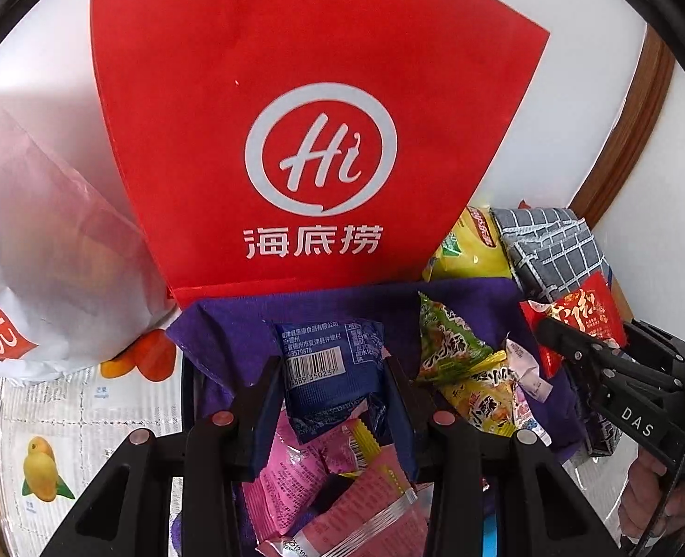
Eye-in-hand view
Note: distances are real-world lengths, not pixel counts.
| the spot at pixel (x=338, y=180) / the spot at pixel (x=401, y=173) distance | 3.9 cm. |
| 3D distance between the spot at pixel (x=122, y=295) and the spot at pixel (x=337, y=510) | 20.8 cm. |
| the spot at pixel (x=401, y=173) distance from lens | 16.4 cm. |
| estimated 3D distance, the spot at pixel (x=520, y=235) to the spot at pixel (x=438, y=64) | 27.8 cm. |
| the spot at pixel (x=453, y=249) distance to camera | 28.4 cm. |
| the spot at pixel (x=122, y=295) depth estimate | 17.3 cm. |
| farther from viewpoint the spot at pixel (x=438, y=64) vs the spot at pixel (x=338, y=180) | The spot at pixel (x=338, y=180). |
